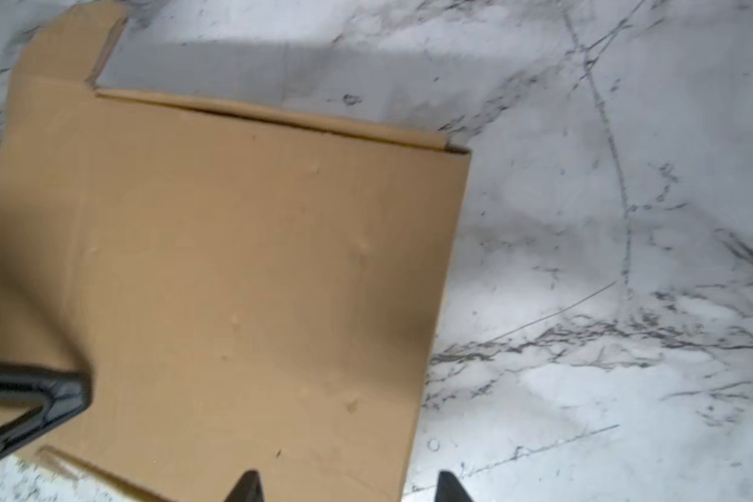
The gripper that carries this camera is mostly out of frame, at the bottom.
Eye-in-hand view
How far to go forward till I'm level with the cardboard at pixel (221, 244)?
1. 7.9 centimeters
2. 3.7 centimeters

1.

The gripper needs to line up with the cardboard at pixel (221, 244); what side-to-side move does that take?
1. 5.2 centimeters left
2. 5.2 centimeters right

1.

